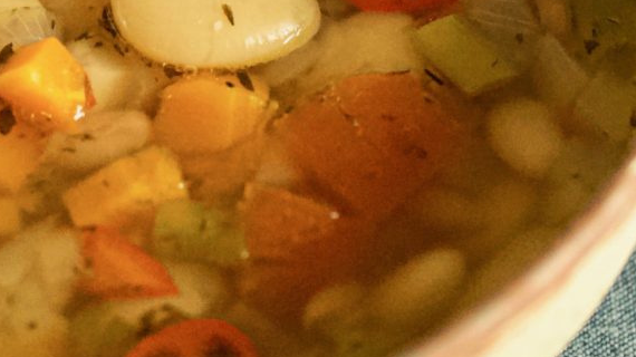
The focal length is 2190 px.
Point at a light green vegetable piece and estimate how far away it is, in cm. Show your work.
Position in the image: (465, 54)
Edges: (417, 29), (511, 79)
Size in pixels = √((511 − 417)² + (79 − 29)²) = 106 px
True size ≈ 1.3 cm
Depth = focal length × true size / size in pixels = 2190 × 1.3 / 106 = 26.9 cm
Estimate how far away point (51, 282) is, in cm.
25.4
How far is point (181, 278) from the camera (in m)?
0.252
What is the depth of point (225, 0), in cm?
26.7
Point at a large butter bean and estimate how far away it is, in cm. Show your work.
Position in the image: (212, 11)
Edges: (112, 5), (320, 19)
Size in pixels = √((320 − 112)² + (19 − 5)²) = 208 px
True size ≈ 2.5 cm
Depth = focal length × true size / size in pixels = 2190 × 2.5 / 208 = 26.3 cm
